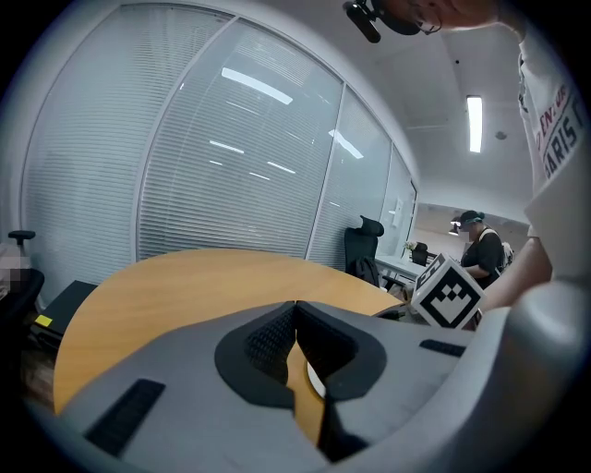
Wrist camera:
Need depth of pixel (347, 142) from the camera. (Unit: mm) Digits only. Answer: 1025
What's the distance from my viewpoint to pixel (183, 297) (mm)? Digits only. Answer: 265
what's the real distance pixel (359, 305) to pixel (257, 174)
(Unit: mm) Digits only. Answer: 795
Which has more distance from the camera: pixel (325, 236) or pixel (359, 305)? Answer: pixel (325, 236)
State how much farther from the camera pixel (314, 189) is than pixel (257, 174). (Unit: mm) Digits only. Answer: 222
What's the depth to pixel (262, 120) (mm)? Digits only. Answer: 669
